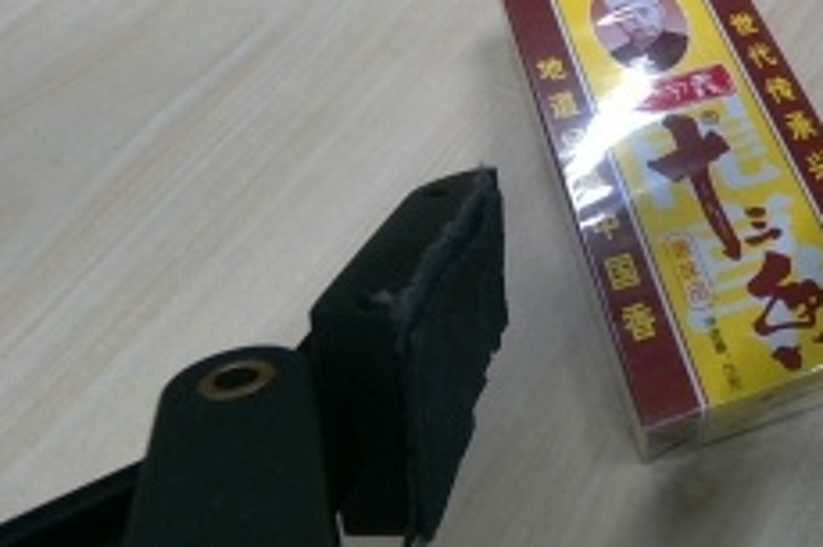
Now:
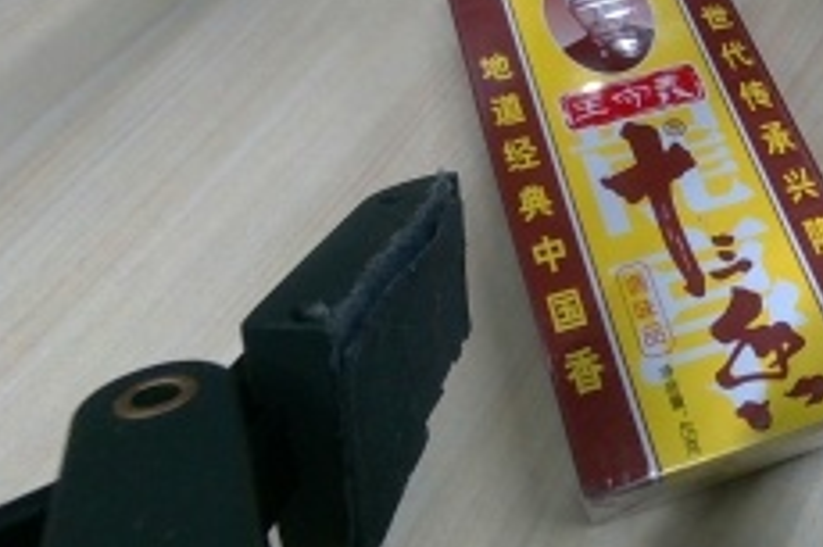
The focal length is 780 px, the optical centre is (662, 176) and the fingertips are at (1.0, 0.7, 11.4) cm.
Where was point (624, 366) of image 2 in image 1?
[673, 317]
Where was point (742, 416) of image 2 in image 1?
[777, 358]
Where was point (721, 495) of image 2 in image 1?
[759, 438]
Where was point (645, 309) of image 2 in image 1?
[690, 270]
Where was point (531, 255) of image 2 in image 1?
[589, 227]
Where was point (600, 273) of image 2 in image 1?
[650, 241]
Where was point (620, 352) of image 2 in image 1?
[670, 306]
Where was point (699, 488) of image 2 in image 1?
[740, 428]
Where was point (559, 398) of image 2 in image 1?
[617, 345]
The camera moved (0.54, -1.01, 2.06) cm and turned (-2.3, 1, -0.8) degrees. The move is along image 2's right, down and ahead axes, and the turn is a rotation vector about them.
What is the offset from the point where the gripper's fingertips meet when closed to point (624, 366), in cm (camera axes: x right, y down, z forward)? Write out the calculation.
Match in image 1: (673, 317)
Lens distortion: small
Without the rotation = (673, 317) rotated by (2.3, -1, 0.8) degrees = (658, 285)
Parallax in y = 285 - 366 = -81 px
Pixels from centre = 285 - 176 = 109 px
Depth = (focal length × move down - pixels from centre × move ahead) / parallax = (780 × (-1.01) - 109 × 2.06) / (-81) = (-787.8 - 224.54) / (-81) = -1012.34 / (-81) = 12.5 cm
Right of the camera = (x - centre x) × depth / focal length = (624 - 662) × 12.5 / 780 = -0.6 cm
Down from the camera = (y - centre y) × depth / focal length = (366 - 176) × 12.5 / 780 = 3.0 cm
Offset = (right, down, depth) - fingertips = (-0.6, 3.0, 12.5) - (1.0, 0.7, 11.4) = (-1.6, 2.3, 1.1) cm
Between the fingers? no
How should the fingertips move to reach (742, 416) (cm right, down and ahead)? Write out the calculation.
Match in image 1: (777, 358)
Lens distortion: small
Without the rotation = (777, 358) rotated by (2.3, -1, 0.8) degrees = (760, 326)
Parallax in y = 326 - 416 = -90 px
Pixels from centre = 326 - 176 = 150 px
Depth = (focal length × move down - pixels from centre × move ahead) / parallax = (780 × (-1.01) - 150 × 2.06) / (-90) = (-787.8 - 309) / (-90) = -1096.8 / (-90) = 12.2 cm
Right of the camera = (x - centre x) × depth / focal length = (742 - 662) × 12.2 / 780 = 1.3 cm
Down from the camera = (y - centre y) × depth / focal length = (416 - 176) × 12.2 / 780 = 3.8 cm
Offset = (right, down, depth) - fingertips = (1.3, 3.8, 12.2) - (1.0, 0.7, 11.4) = (0.3, 3.1, 0.8) cm
Between the fingers? no
